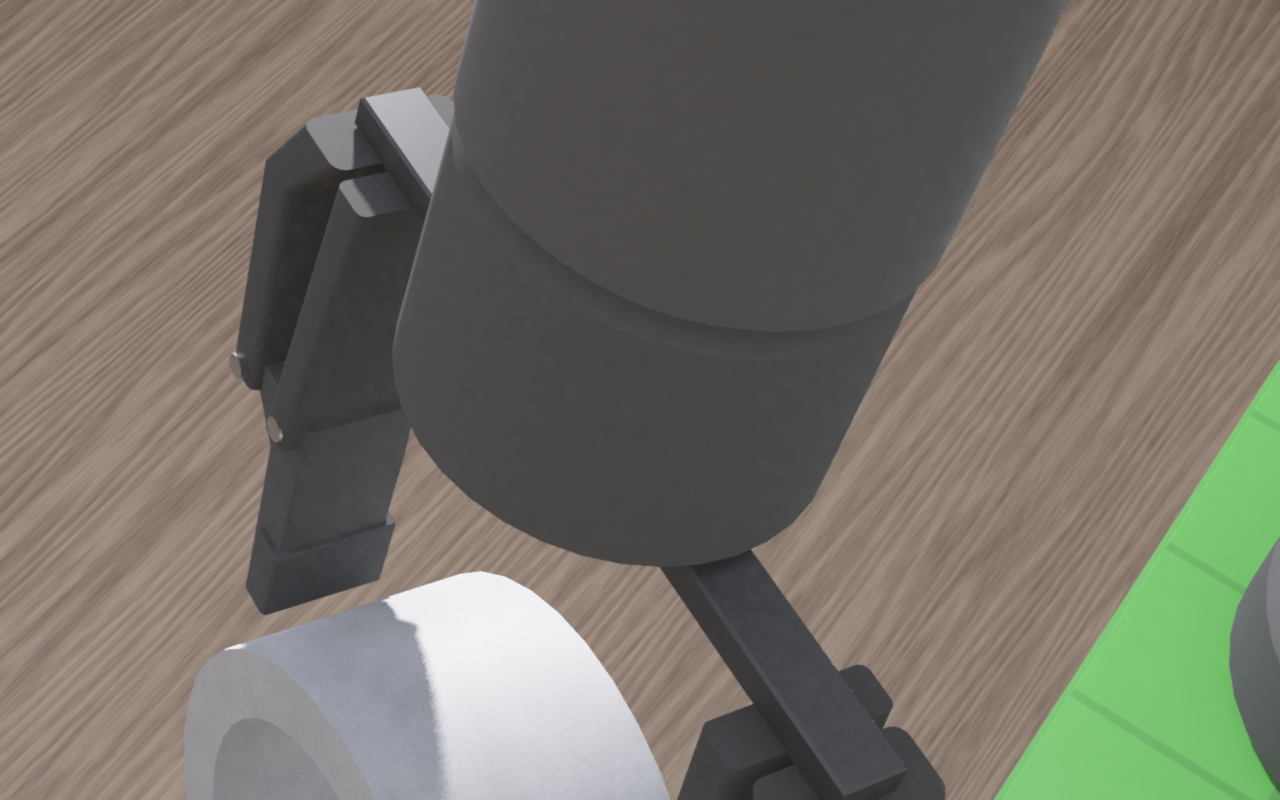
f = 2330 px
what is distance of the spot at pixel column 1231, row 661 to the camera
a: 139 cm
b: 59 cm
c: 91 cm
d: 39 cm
b
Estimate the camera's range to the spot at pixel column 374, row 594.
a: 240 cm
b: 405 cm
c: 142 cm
c
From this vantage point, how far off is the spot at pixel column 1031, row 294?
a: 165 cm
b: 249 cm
a
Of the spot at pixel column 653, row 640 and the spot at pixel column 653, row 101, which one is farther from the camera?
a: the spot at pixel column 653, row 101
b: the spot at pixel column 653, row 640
b
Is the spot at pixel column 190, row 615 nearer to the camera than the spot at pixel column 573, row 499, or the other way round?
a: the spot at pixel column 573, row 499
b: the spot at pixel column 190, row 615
a
